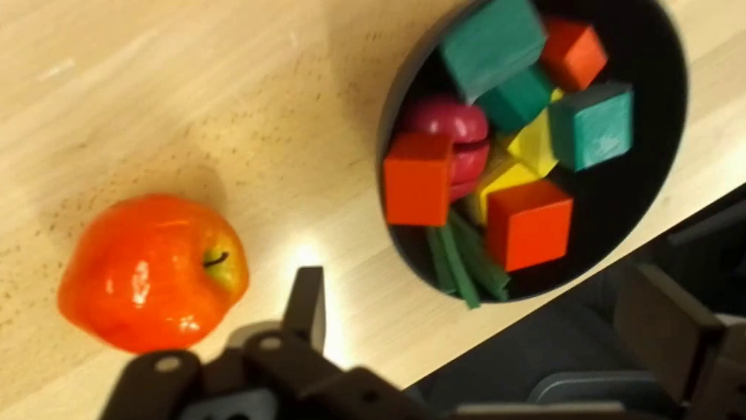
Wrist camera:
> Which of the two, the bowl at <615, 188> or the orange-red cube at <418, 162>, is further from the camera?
The bowl
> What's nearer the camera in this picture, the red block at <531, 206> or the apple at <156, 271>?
The apple
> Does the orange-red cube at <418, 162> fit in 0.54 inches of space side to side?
No
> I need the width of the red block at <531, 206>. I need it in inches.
About 1.8 inches
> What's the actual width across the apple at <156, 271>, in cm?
About 7.5 centimeters
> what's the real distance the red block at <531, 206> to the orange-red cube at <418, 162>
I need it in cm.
About 7.3 centimeters
